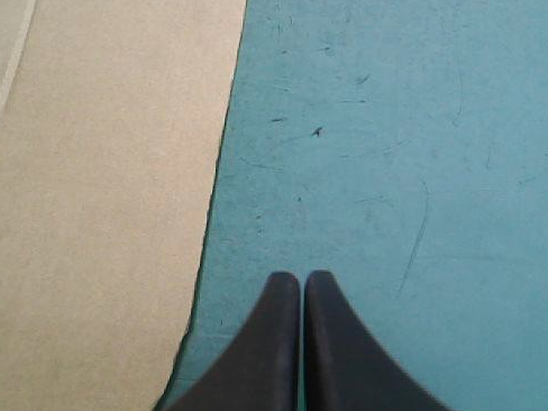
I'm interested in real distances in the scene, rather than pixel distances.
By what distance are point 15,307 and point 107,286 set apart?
0.114 ft

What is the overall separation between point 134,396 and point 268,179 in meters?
0.099

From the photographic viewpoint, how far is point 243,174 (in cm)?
23.8

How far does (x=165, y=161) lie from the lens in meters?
0.237

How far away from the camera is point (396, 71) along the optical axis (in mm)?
248

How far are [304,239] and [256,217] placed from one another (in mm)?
22

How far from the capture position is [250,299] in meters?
0.226

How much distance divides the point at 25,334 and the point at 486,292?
18.1 cm

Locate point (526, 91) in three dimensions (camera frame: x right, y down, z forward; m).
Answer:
(0.113, -0.051, 0.244)

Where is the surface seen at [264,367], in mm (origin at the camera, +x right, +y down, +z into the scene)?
(-1, 24, 83)

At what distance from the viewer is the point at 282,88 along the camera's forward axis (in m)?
0.248

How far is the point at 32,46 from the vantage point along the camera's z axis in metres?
0.243

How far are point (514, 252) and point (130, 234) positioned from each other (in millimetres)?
157

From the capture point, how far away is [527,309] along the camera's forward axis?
0.223m

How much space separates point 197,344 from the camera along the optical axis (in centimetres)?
22.3

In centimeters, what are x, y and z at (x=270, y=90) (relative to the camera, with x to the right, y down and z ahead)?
(-0.2, -5.2, 24.8)

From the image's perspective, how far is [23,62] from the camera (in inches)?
9.47

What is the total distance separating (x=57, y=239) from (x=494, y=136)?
189 mm
